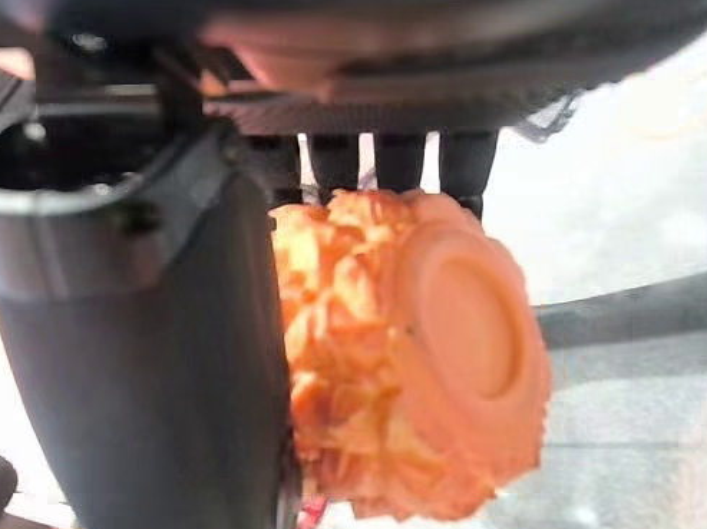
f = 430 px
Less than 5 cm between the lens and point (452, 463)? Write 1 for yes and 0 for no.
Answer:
0
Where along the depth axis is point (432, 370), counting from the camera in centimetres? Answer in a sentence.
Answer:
The distance from the camera to point (432, 370) is 8.7 cm.
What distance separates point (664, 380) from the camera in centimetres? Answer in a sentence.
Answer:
Measured from the camera, point (664, 380) is 21.0 cm away.
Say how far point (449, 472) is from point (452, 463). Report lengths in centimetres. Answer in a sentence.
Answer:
The vector from point (449, 472) to point (452, 463) has a length of 0.2 cm.
